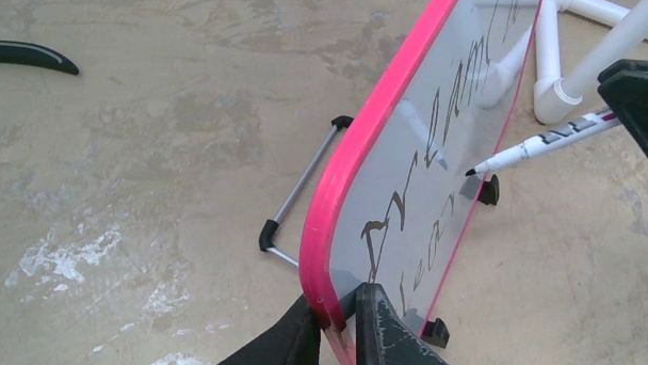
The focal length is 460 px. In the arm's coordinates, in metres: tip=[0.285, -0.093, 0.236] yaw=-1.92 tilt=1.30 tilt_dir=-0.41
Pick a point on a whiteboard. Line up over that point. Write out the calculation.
Whiteboard: at (392, 202)
Spot straight below the gripper: (345, 291)
Offset right in the picture ≈ 0.012 m
Offset up in the picture ≈ 0.026 m
Picture right, in the arm's axes = (cos(yaw), sin(yaw)) = (cos(-1.92), sin(-1.92)) = (-0.342, -0.940)
Picture up, in the arm's axes = (-sin(yaw), cos(yaw)) = (0.940, -0.342)
Move = offset right * picture right + offset up * picture up = 0.012 * (-0.342, -0.940) + 0.026 * (0.940, -0.342) = (0.020, -0.020) m
New position = tip + move = (0.285, -0.093) + (0.020, -0.020) = (0.305, -0.113) m
Length of the move = sqrt(0.020^2 + (-0.020)^2) = 0.028 m
Already lined up (within 0.02 m)? 0.028 >= 0.02, so no
